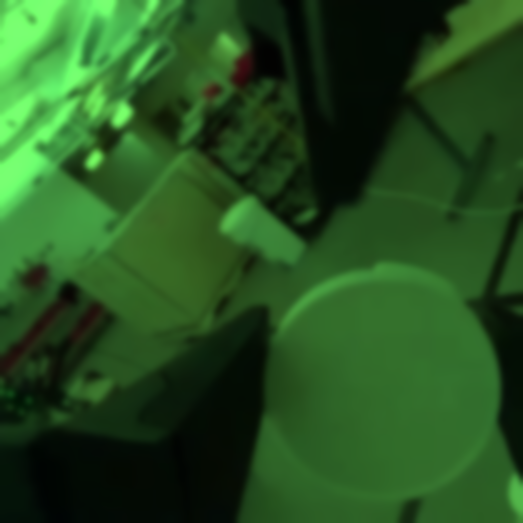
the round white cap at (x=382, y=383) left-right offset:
left 0.2 cm
